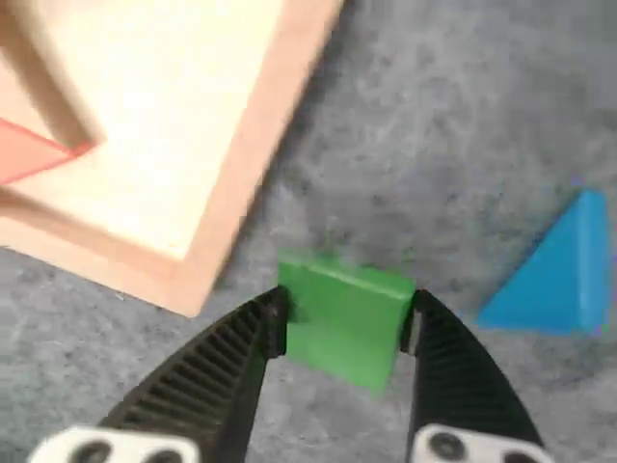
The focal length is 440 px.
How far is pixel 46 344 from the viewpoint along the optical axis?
18.0 centimetres

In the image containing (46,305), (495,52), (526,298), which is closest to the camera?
(495,52)

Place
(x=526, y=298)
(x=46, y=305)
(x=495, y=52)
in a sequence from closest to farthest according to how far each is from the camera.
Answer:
(x=495, y=52), (x=526, y=298), (x=46, y=305)

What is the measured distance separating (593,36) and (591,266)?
0.06m

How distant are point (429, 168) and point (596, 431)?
0.445 feet

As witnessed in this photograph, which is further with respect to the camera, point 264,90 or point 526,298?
point 526,298

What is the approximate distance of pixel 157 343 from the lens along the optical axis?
0.17 m

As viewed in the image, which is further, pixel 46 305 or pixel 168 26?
pixel 46 305

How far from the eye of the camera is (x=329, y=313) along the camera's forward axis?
14.1 centimetres

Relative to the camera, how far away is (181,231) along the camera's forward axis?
0.468 feet

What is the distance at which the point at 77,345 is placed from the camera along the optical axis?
0.18 m

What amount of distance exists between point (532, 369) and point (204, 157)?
13.5cm

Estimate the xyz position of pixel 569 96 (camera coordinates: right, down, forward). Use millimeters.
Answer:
(67, -33, 111)

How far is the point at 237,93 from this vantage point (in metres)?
0.12

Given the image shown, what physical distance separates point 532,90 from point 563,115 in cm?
1.1

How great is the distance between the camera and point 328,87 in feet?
0.38

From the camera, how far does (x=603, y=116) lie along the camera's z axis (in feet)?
0.37

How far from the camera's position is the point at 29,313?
0.17 meters

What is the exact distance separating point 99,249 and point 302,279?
6.6 centimetres

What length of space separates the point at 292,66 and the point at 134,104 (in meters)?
0.05

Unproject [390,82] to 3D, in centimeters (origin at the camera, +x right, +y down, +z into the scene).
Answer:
(2.3, -3.7, 11.3)

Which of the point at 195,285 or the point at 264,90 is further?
the point at 195,285

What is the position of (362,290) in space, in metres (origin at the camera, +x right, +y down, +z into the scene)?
(0.018, 0.020, 0.134)
